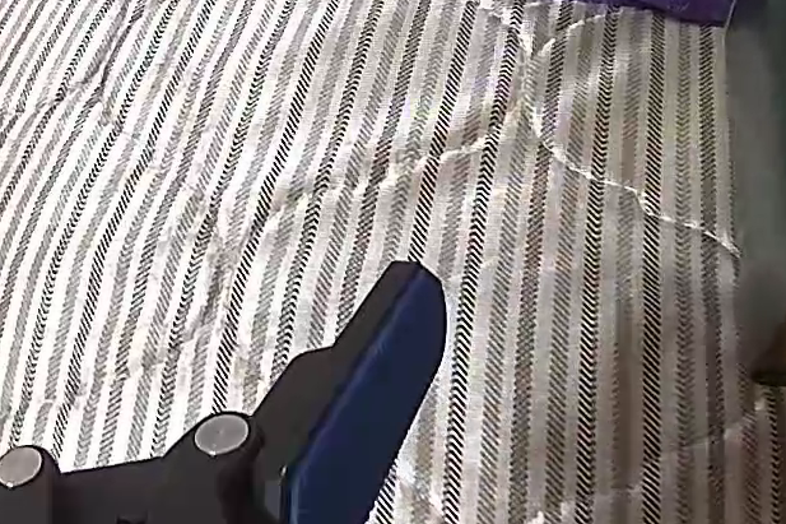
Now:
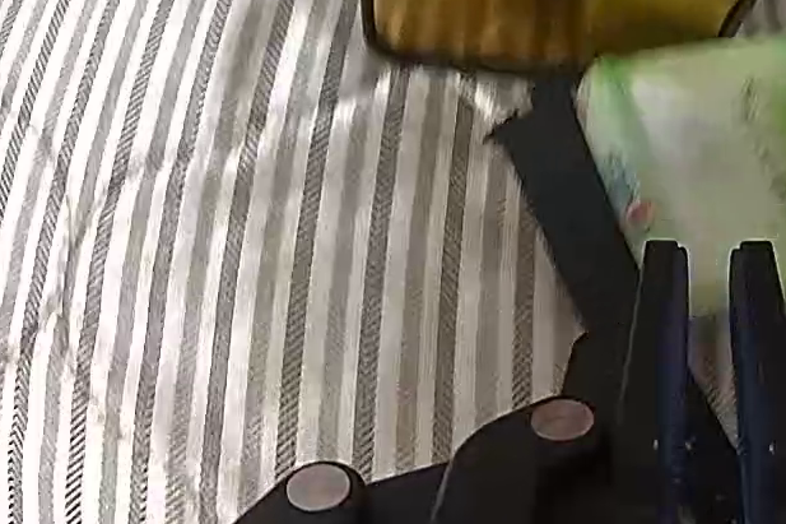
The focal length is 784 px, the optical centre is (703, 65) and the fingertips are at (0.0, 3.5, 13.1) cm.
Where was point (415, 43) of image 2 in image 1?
out of view
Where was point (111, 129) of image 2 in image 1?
[498, 471]
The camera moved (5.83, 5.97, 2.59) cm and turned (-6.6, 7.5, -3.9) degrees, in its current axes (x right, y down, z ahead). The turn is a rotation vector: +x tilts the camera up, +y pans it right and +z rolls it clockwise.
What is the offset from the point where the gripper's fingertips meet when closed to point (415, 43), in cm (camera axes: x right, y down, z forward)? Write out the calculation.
Same point in image 1: out of view, so can't triangulate
Depth ≈ 16.8 cm
Right of the camera ≈ -6.5 cm
Down from the camera ≈ -0.5 cm
Offset = (right, down, depth) - fingertips = (-6.5, -0.5, 16.8) - (0.0, 3.5, 13.1) = (-6.5, -4.0, 3.7) cm
Would closing now pinch that exact spot? no
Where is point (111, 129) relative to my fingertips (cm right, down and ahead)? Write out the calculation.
Same point in image 1: (498, 471)
Lens distortion: too large to triangulate
Depth ≈ 14.1 cm
Right of the camera ≈ -13.5 cm
Down from the camera ≈ 1.4 cm
Offset = (right, down, depth) - fingertips = (-13.5, 1.4, 14.1) - (0.0, 3.5, 13.1) = (-13.5, -2.1, 1.0) cm
Would closing now pinch that exact spot? no
